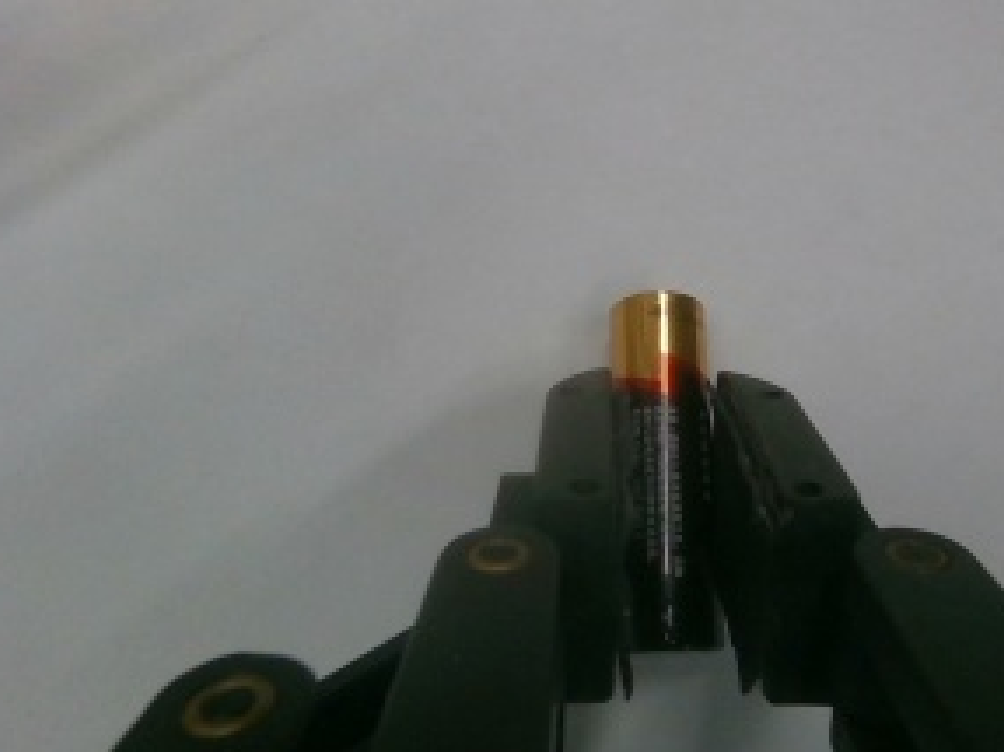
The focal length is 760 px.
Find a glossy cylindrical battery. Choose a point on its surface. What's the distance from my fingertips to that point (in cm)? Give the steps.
Where the fingertips would meet: pixel (655, 442), depth: about 11.4 cm
Glossy cylindrical battery: pixel (659, 369), depth: about 9.5 cm
Ahead = object depth - fingertip depth = 9.5 - 11.4 = -1.9 cm
Right of the fingertips: about -0.1 cm
Down from the fingertips: about -1.0 cm
Distance = sqrt(ahead^2 + right^2 + down^2) = sqrt((-1.9)^2 + (-0.1)^2 + (-1.0)^2) = 2.1 cm
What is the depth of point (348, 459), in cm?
11.2
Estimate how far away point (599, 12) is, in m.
0.145
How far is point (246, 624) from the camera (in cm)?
10.3
